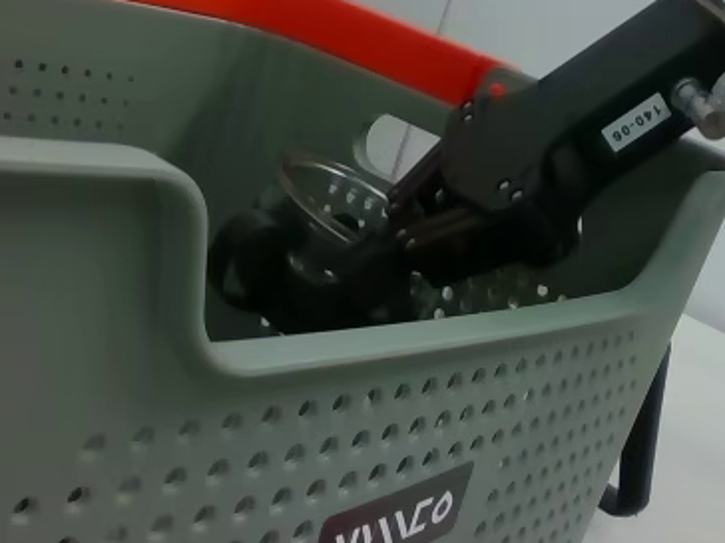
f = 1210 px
Is pixel [48, 337] nearer to the camera than pixel [379, 245], or the other way round? Answer: Pixel [48, 337].
Pixel [180, 494] or pixel [357, 478]: which one is farther away from the camera? Answer: Pixel [357, 478].
What's the extra depth of pixel [331, 130] beyond pixel [251, 406]? Answer: 11.4 inches.
